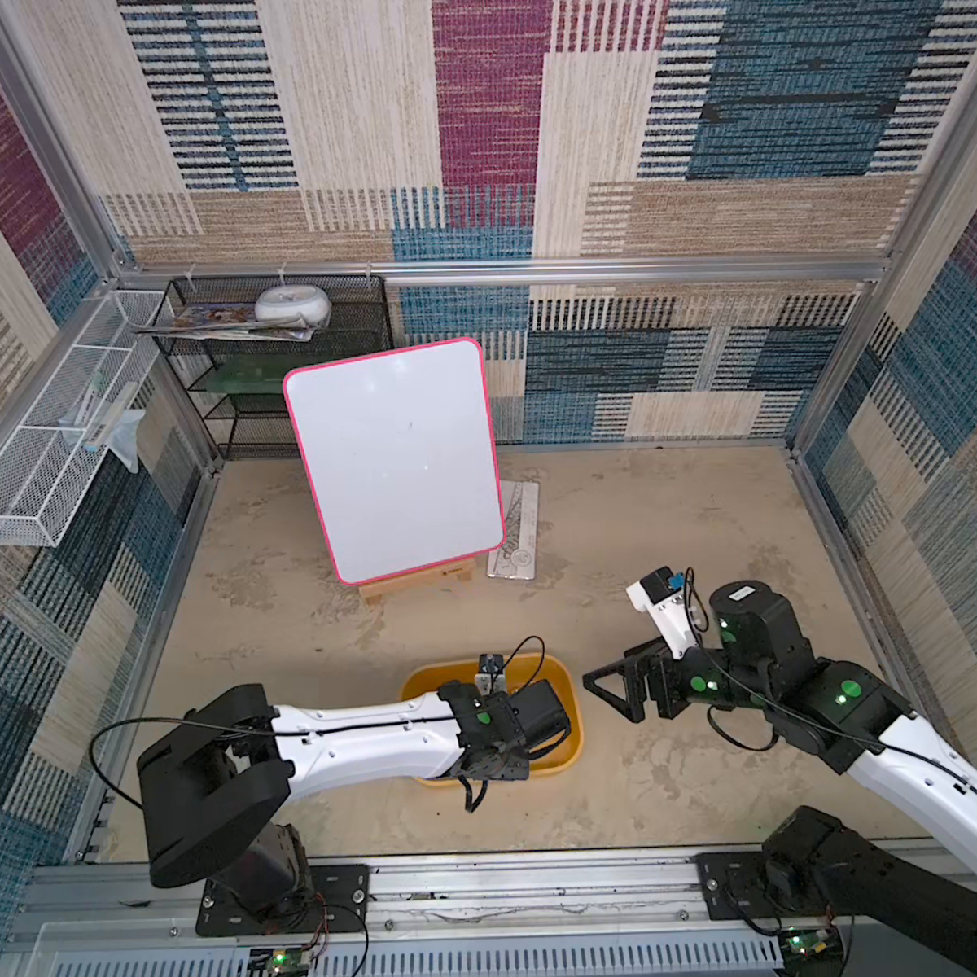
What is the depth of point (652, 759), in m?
0.856
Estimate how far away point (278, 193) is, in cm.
86.9
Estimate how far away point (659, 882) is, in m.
0.770
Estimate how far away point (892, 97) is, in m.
0.793
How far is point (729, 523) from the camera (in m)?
1.116
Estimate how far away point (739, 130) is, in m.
0.822
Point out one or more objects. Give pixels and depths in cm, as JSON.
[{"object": "white ruler package", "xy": [514, 558], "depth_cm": 105.6}, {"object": "pink framed whiteboard", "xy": [407, 435], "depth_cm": 89.4}, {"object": "black wire shelf rack", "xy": [233, 341], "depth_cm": 81.5}, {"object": "magazine on shelf", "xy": [199, 322], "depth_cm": 92.5}, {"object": "white round device", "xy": [303, 304], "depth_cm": 90.1}]
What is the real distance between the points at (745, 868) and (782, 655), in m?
0.378
